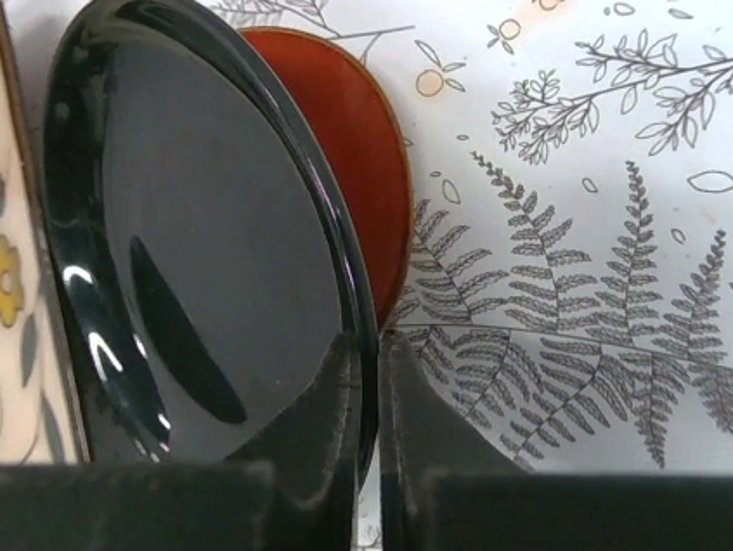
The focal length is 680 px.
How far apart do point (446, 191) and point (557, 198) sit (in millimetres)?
33

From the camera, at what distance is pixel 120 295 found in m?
0.228

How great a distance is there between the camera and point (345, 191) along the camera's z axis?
19.3 cm

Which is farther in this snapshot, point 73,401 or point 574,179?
point 73,401

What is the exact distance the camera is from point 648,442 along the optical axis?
17.4 cm

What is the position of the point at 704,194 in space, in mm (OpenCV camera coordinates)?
(84, -20, 166)

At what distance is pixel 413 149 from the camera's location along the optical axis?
205mm

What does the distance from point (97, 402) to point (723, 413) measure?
19.0 cm

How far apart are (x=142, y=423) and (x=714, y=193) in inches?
7.26

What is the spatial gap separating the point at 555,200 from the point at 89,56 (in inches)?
5.34

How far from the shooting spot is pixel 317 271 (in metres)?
0.161

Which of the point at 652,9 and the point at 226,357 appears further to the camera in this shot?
the point at 226,357

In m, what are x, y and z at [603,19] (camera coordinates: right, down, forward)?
(0.063, -0.067, 0.176)

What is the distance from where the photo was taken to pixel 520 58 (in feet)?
0.615

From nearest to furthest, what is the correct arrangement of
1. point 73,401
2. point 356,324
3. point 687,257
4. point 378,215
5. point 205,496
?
point 205,496 → point 356,324 → point 687,257 → point 378,215 → point 73,401

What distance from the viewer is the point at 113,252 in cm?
22.4

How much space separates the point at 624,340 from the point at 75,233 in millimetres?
174

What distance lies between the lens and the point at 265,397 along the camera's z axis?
0.632ft

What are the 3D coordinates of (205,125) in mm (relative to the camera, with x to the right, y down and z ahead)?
(-41, -38, 174)

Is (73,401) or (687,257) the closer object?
(687,257)

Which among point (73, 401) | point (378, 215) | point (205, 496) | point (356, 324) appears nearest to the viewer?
point (205, 496)

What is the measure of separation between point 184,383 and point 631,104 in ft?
0.510

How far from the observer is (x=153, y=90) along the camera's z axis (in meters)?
0.184
